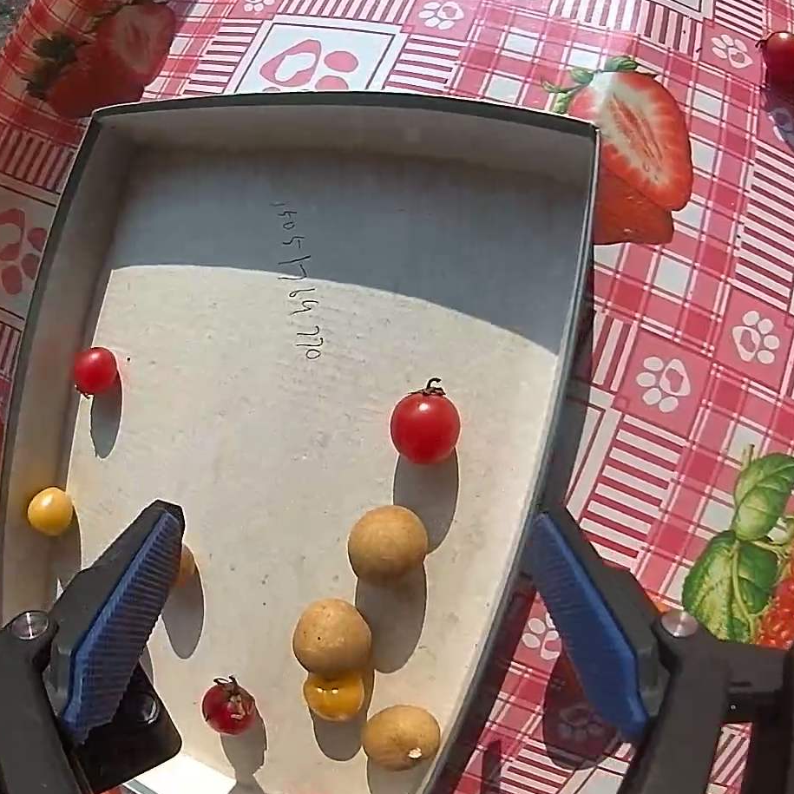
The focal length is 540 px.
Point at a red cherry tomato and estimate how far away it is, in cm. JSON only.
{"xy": [426, 427], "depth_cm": 15.8}
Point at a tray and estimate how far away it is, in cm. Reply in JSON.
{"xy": [441, 219], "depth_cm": 17.8}
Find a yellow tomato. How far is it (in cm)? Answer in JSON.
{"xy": [334, 697], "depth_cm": 15.9}
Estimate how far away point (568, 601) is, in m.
0.090
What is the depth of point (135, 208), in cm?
22.2
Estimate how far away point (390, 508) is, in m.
0.161
